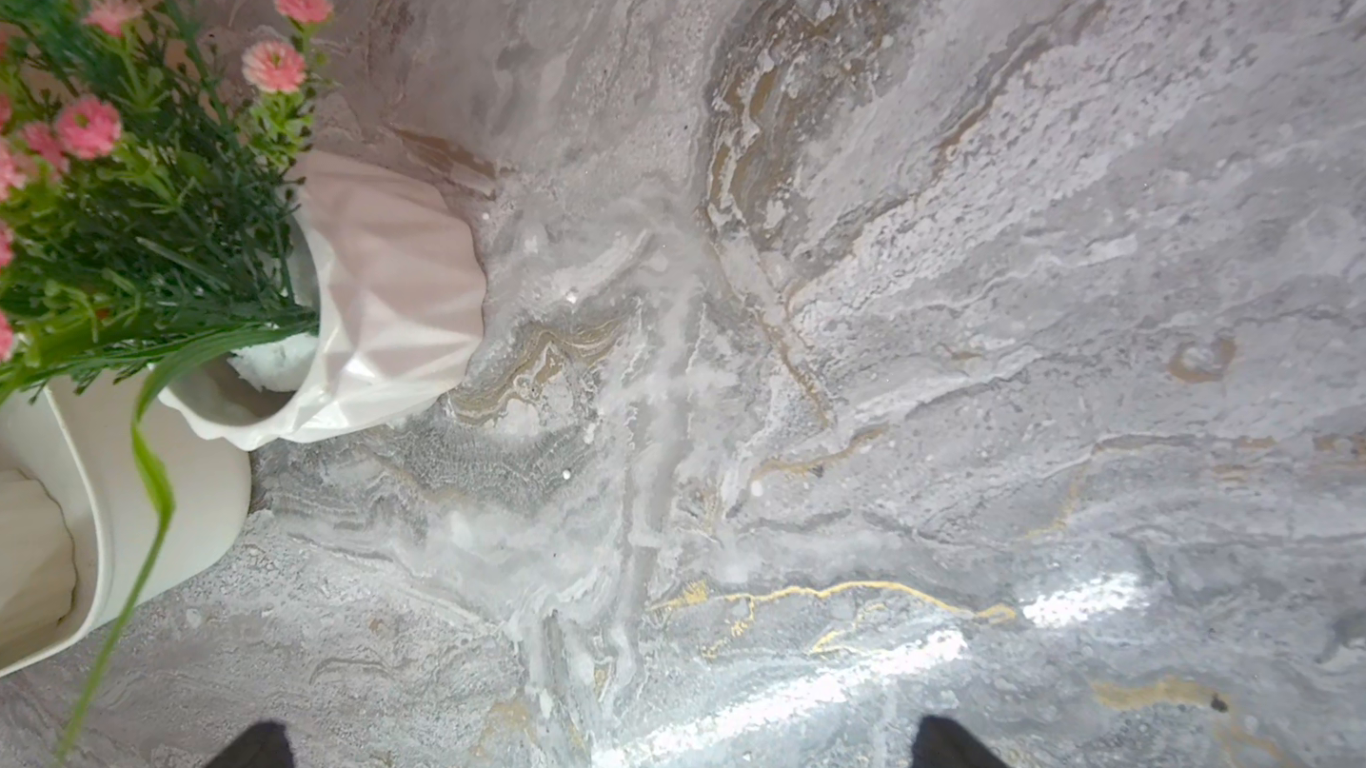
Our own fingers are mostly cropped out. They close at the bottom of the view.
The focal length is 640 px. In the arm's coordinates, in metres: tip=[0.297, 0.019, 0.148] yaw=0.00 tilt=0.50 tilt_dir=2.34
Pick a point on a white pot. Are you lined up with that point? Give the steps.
White pot: at (391, 247)
Going straight down, the gripper lands at: (735, 504)
Error right in the picture ~ -0.099 m
Error up in the picture ~ 0.079 m
Picture right, in the arm's axes = (cos(yaw), sin(yaw)) = (cos(0.00), sin(0.00)) = (1.000, 0.000)
Picture up, in the arm's axes = (-sin(yaw), cos(yaw)) = (0.000, 1.000)
Move = error right * picture right + error up * picture up = -0.099 * (1.000, 0.000) + 0.079 * (0.000, 1.000) = (-0.099, 0.079) m
New position = tip + move = (0.297, 0.019) + (-0.099, 0.079) = (0.198, 0.098) m
Distance to move = sqrt((-0.099)**2 + 0.079**2) = 0.127 m
Lined up (within 0.02 m)? 0.127 >= 0.02, so no
